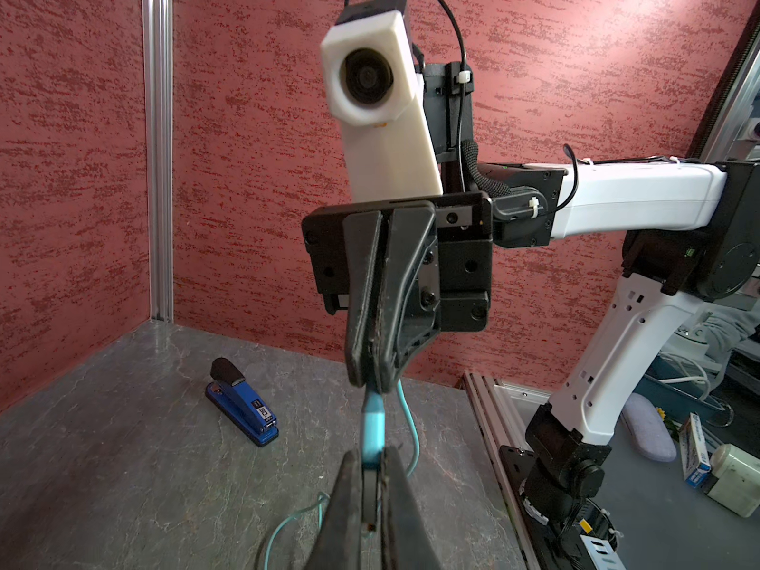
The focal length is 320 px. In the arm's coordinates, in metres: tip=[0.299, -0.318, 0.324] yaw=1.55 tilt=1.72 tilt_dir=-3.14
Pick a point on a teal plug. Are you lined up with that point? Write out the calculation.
Teal plug: at (373, 434)
Going straight down, the gripper lands at: (371, 463)
Offset right in the image: about -0.001 m
Offset up in the image: about 0.003 m
Image right, in the arm's axes = (cos(yaw), sin(yaw)) = (cos(1.55), sin(1.55)) = (0.021, 1.000)
Image up, in the arm's axes = (-sin(yaw), cos(yaw)) = (-1.000, 0.021)
Move = offset right * image right + offset up * image up = -0.001 * (0.021, 1.000) + 0.003 * (-1.000, 0.021) = (-0.003, -0.001) m
New position = tip + move = (0.299, -0.318) + (-0.003, -0.001) = (0.296, -0.319) m
Distance to move = sqrt((-0.003)^2 + (-0.001)^2) = 0.003 m
Lined up (within 0.02 m)? 0.003 < 0.02, so yes
